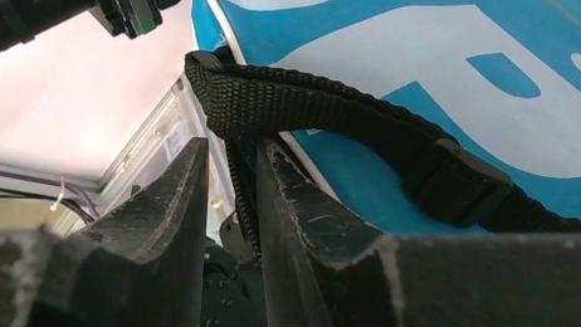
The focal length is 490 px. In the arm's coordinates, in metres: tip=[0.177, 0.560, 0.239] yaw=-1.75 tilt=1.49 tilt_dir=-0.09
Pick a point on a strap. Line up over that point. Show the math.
Strap: at (248, 102)
Going straight down, the gripper lands at: (527, 256)
Offset right in the picture ≈ 0.023 m (measured in the arm's xy plane; from this camera angle, the point appears left of the landing spot)
Offset up in the picture ≈ 0.001 m
Picture right, in the arm's axes = (cos(yaw), sin(yaw)) = (cos(-1.75), sin(-1.75)) = (-0.178, -0.984)
Picture up, in the arm's axes = (-sin(yaw), cos(yaw)) = (0.984, -0.178)
Move = offset right × picture right + offset up × picture up = 0.023 × (-0.178, -0.984) + 0.001 × (0.984, -0.178) = (-0.003, -0.023) m
Goal = tip + move = (0.177, 0.560) + (-0.003, -0.023) = (0.174, 0.537) m
Length of the move = √((-0.003)² + (-0.023)²) = 0.023 m
Lined up to begin with (within 0.02 m)? 0.023 ≥ 0.02, so no
